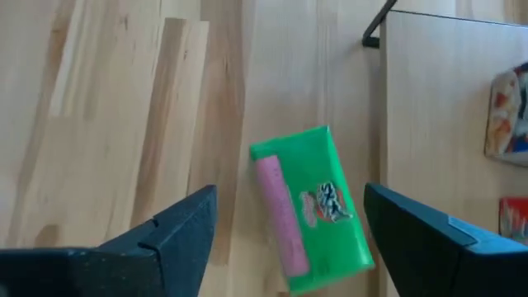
**Work out how far the green cereal box seen at (312, 209) is from the camera's viewpoint. Use cm. Leave out the unit.**
14.4

**is the gripper right of the green cereal box seen at (312, 209)**
nope

**Report the green cereal box seen at (312, 209)'s offset above or below the gripper's aim line in the gripper's frame. Use cm. Leave out the unit. Use signs: + is up.**
-2.5

